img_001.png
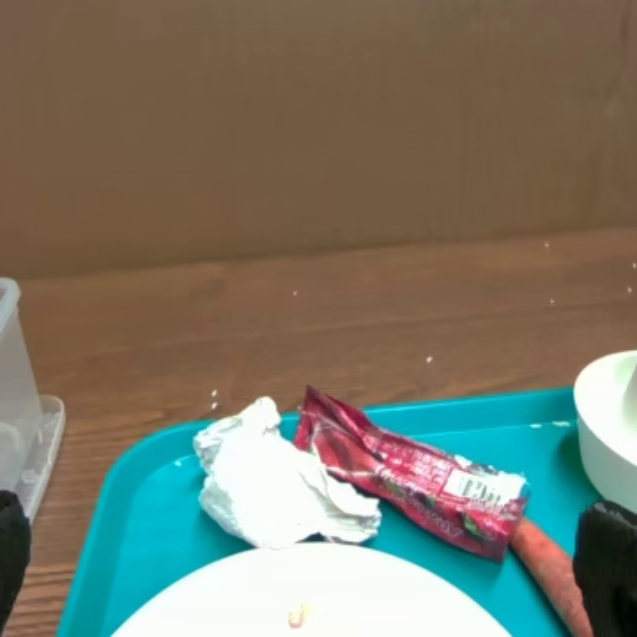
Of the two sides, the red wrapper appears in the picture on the right.
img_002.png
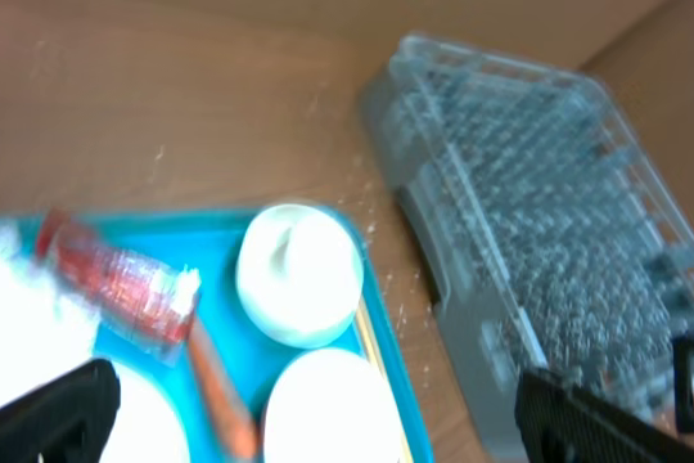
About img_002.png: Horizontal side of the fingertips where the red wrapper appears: left
